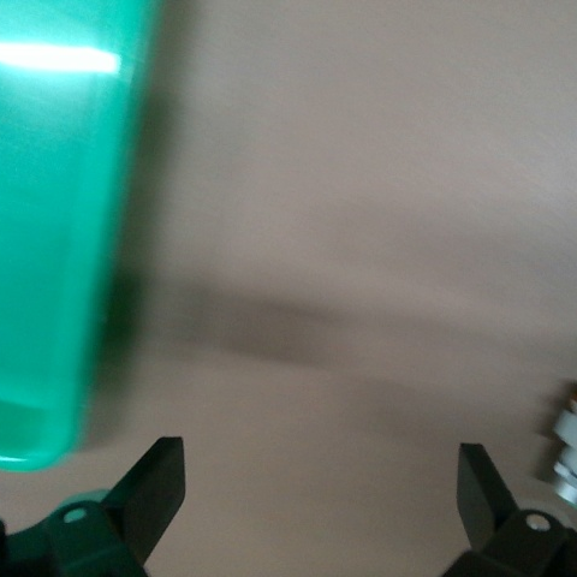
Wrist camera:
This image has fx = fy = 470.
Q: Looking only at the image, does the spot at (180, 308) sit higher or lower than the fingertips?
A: higher
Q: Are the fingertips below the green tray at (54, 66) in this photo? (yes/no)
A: yes
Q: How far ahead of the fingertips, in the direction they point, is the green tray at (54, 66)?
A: approximately 44 millimetres
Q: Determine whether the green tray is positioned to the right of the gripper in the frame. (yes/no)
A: no
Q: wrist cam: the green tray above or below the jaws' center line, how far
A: up by 155 millimetres
